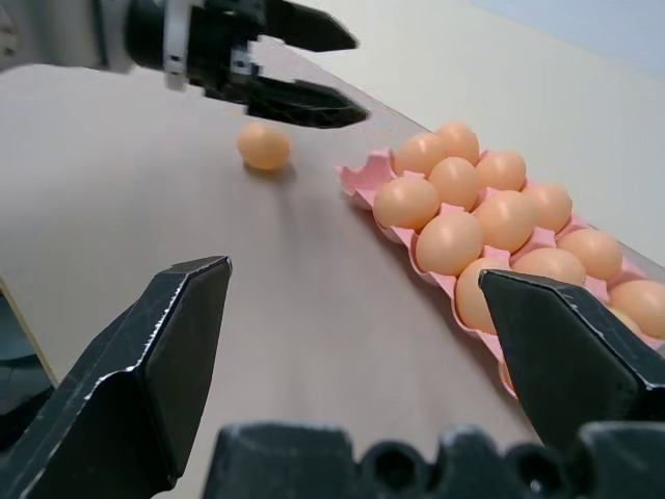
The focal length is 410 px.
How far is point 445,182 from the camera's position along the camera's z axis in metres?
0.313

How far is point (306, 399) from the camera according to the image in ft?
0.757

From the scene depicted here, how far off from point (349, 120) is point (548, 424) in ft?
0.740

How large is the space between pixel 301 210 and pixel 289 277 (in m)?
0.069

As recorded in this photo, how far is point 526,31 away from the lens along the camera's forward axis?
0.646 metres

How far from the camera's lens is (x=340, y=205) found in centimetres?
34.2

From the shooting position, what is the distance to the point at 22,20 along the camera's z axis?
0.668 ft

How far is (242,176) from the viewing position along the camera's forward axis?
0.356m

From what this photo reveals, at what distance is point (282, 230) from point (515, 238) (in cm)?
16.8

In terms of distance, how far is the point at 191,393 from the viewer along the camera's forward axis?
0.238ft

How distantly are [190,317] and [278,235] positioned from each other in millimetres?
242

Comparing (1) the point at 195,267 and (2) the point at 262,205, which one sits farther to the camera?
(2) the point at 262,205

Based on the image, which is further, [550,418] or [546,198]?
[546,198]

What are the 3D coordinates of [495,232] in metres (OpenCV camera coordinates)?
(0.115, -0.010, 0.280)

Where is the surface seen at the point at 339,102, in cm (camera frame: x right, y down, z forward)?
(0.7, -9.1, 25.6)

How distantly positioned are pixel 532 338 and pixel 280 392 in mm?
177

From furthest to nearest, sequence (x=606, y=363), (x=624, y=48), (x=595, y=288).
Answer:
(x=624, y=48) > (x=595, y=288) > (x=606, y=363)

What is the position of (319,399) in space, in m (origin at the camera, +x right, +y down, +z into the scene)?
(-0.005, 0.086, 0.232)

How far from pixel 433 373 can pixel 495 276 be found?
169mm

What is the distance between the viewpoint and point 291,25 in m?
0.280

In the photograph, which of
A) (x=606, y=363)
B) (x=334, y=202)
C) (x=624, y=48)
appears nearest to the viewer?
(x=606, y=363)

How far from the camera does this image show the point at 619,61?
23.18 inches

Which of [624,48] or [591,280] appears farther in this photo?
[624,48]
